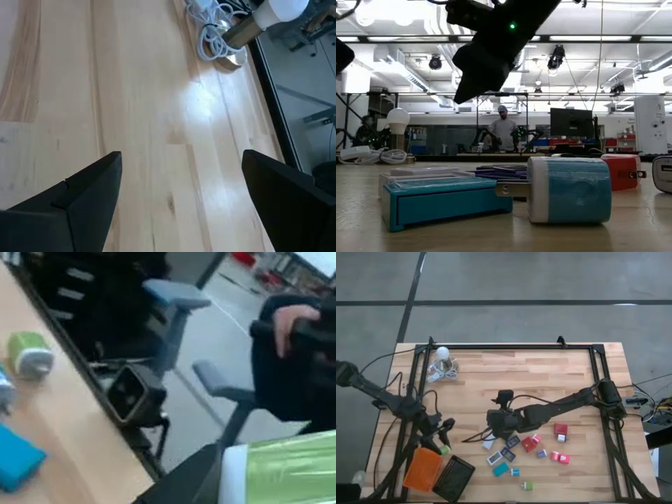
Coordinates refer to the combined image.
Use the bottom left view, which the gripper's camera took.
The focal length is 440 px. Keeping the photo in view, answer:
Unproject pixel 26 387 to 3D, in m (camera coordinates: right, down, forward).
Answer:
(-0.120, 0.009, 0.419)

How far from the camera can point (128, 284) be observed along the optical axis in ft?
2.944

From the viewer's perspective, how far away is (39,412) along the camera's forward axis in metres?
0.397

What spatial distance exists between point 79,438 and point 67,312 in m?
0.500

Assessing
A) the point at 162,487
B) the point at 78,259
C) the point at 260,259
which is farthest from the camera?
the point at 260,259

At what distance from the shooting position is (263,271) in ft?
12.943

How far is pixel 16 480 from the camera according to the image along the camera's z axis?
30.8cm

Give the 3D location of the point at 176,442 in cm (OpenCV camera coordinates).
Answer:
(5.0, 30.3, 209.8)

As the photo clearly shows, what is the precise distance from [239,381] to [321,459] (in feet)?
2.608

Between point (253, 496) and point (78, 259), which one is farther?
point (78, 259)

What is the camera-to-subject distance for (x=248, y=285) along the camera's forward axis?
402.5cm

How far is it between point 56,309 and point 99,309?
0.086m

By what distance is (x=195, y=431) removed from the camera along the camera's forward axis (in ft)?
7.482

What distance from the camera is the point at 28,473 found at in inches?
12.68

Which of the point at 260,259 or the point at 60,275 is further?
the point at 260,259

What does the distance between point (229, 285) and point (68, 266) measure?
3448 mm

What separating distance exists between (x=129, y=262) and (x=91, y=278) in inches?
3.20

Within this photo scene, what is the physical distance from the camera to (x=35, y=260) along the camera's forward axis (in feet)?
2.525

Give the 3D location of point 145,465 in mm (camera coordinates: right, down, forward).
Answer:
(-18, 78, 405)

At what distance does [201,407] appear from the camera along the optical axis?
2558 mm

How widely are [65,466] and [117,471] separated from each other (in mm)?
42

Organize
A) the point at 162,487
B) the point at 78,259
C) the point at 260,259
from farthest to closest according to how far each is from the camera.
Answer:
the point at 260,259 → the point at 78,259 → the point at 162,487

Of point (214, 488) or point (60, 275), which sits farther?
point (60, 275)
